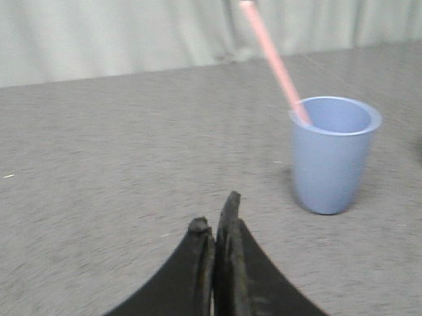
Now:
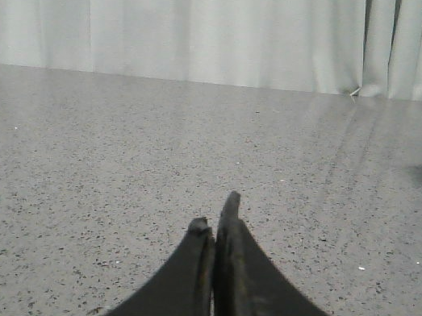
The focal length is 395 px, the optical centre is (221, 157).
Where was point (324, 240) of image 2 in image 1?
hidden
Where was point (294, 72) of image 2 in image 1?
[164, 49]
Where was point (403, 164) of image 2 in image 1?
[273, 168]
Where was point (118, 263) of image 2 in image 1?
out of view
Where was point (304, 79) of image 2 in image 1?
[176, 55]
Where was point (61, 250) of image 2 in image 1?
out of view
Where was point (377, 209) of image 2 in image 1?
hidden
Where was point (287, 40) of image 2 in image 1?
[148, 19]
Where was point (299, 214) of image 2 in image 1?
hidden
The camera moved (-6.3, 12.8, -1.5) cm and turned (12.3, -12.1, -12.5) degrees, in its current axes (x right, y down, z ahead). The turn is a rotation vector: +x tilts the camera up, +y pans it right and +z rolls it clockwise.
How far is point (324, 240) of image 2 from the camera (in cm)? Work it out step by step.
Same point in image 1: hidden, so can't triangulate
Depth by eye ~ 29.4 cm
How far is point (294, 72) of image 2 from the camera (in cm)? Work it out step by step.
Same point in image 1: (164, 49)
Lens distortion: small
With the camera's turn undone = (164, 49) rotated by (-12.3, 12.1, 12.5) degrees = (263, 136)
Shift in y = 136 - 72 = 64 px
Pixels from centre = 136 - 157 = -21 px
Depth = (focal length * move down - pixels from centre * move ahead) / shift = (395 * 12.8 - (-21) * (-1.5)) / 64 = (5056 - 31.5) / 64 = 5024.5 / 64 = 78.5 cm
